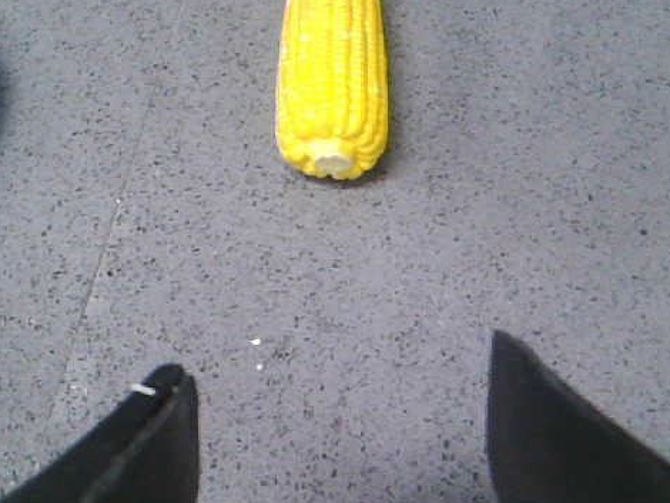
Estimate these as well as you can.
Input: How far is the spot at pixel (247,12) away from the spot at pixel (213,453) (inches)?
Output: I get 9.6 in.
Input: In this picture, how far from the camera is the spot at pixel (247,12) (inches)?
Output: Close to 15.3 in.
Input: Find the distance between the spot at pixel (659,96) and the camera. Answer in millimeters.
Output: About 358 mm from the camera.
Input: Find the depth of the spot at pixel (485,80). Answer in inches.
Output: Roughly 14.3 in from the viewpoint.
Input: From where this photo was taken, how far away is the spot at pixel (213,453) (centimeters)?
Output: Its depth is about 26.6 cm.
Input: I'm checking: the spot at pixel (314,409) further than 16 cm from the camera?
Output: yes
